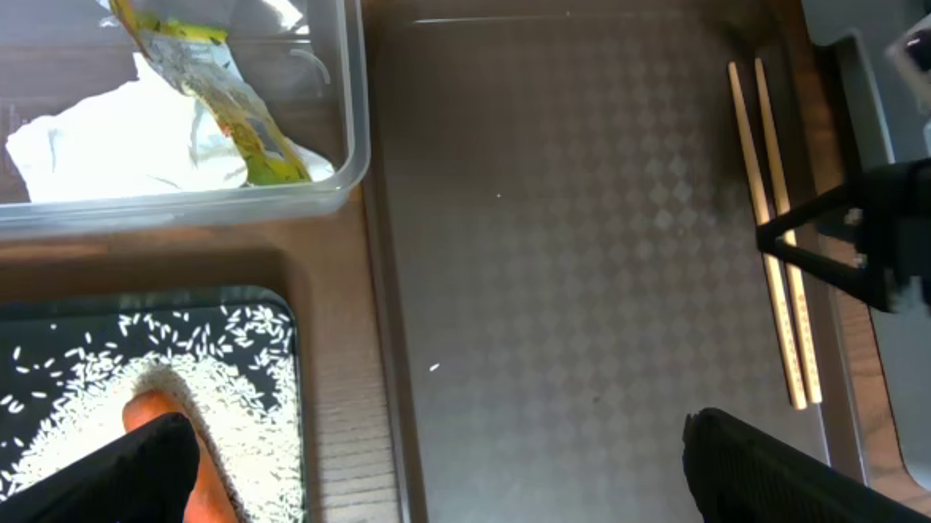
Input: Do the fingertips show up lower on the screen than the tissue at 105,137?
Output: yes
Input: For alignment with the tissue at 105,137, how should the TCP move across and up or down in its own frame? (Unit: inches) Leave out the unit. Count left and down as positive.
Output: +7.7, -0.1
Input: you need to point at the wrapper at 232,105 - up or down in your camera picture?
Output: up
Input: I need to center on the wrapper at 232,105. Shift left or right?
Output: left
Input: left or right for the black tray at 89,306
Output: left
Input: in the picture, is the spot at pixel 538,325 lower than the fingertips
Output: no
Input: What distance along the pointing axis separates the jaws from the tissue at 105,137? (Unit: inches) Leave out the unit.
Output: 8.9
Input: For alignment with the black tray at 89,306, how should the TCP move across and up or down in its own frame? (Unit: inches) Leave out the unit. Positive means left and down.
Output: +7.9, +3.2
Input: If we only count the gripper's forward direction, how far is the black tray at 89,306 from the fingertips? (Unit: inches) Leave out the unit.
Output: 7.0
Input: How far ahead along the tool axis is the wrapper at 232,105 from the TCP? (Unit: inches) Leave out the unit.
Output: 8.2
